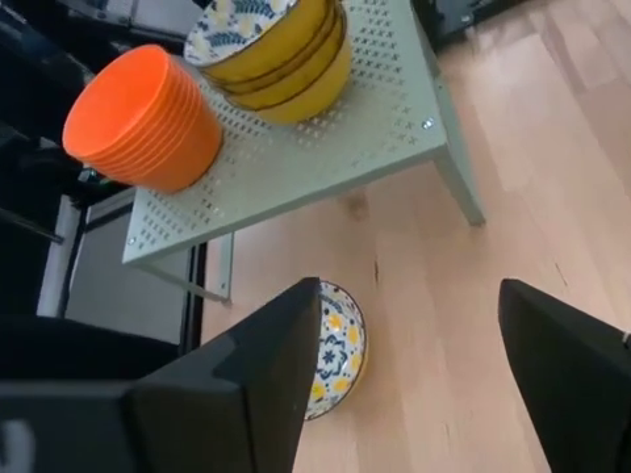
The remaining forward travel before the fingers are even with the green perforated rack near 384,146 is 234 millimetres.
